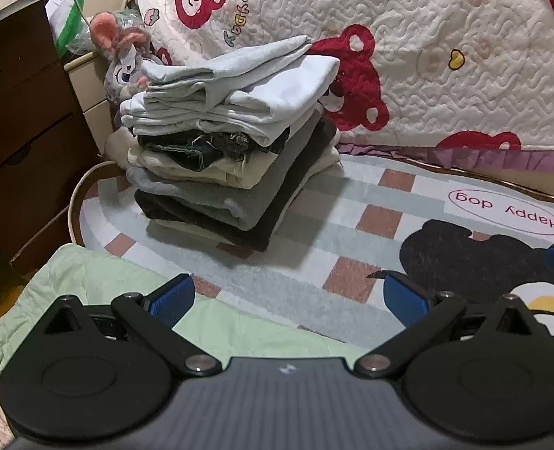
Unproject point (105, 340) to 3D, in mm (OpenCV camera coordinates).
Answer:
(-45, 31, 64)

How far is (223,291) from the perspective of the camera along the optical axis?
1.451ft

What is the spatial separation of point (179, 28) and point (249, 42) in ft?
0.912

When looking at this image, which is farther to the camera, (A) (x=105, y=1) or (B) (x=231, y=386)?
(A) (x=105, y=1)

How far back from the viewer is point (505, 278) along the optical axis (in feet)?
1.153

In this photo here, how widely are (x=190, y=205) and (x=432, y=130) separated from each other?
0.497m

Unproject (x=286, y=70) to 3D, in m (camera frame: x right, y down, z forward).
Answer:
(0.013, -0.230, 0.399)

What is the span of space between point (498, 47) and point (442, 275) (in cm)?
42.5

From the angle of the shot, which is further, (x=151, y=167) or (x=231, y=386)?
(x=151, y=167)

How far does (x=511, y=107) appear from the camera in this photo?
0.399 meters

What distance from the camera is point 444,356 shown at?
5.6 centimetres

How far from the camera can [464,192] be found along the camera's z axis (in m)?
0.506

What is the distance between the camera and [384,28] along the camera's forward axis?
45.7 cm

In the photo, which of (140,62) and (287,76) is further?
(140,62)

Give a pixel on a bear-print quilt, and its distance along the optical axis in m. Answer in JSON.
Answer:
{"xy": [442, 62], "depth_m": 0.435}

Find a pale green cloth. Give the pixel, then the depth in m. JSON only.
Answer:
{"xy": [96, 280], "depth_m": 0.438}

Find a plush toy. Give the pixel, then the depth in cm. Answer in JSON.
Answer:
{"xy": [124, 50], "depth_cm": 63.6}

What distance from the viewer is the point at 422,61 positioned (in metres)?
0.456

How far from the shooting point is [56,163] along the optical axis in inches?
20.77

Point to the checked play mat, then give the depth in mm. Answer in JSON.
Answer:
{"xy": [322, 209], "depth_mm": 542}

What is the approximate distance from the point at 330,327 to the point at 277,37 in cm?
62.0
